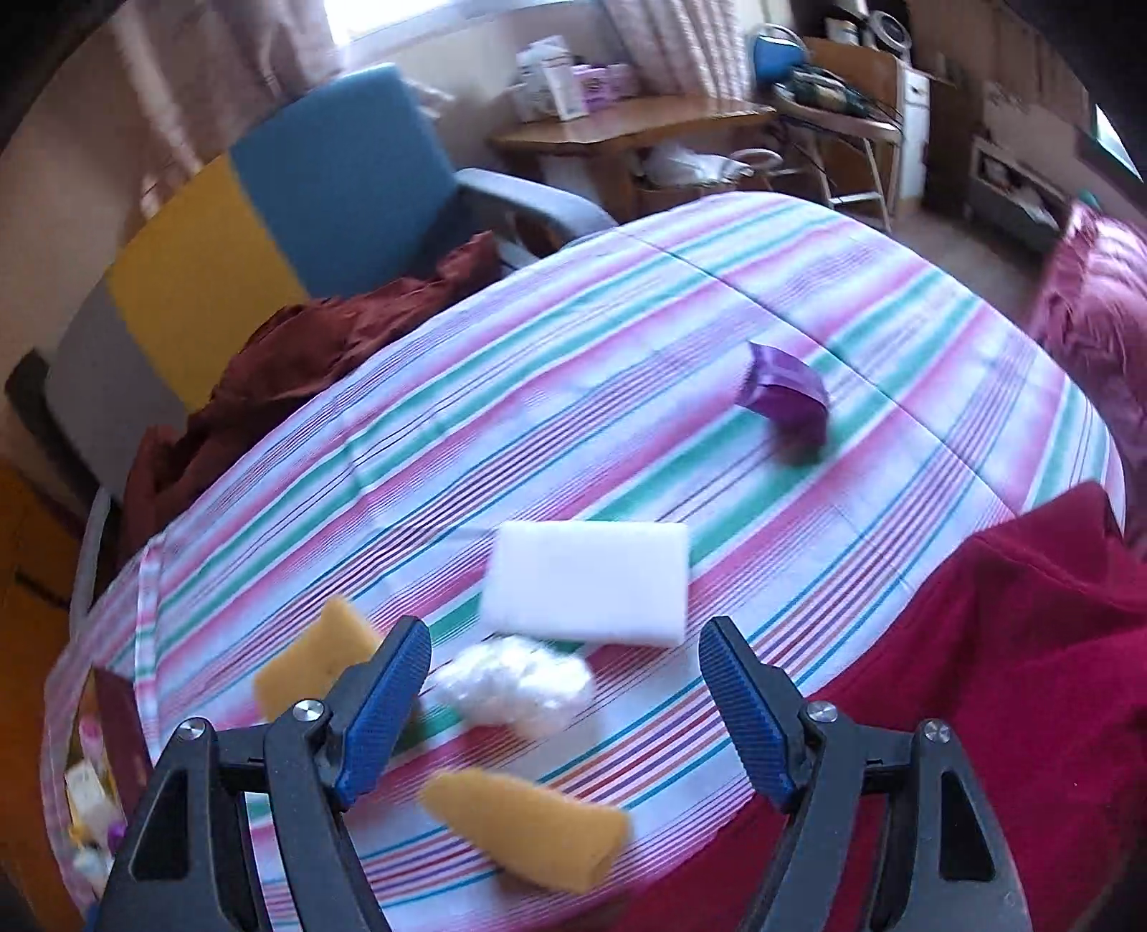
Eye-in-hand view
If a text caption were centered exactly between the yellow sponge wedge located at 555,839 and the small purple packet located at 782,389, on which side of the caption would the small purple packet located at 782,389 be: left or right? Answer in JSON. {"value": "right"}
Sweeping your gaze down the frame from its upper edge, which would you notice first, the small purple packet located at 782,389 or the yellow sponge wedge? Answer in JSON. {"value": "the small purple packet"}
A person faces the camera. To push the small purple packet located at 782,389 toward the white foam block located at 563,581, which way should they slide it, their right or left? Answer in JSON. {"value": "right"}
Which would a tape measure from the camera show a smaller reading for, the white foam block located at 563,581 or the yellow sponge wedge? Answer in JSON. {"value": "the yellow sponge wedge"}
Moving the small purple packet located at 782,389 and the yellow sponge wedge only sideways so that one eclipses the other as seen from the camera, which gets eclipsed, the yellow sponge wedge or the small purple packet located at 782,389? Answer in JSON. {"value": "the small purple packet"}
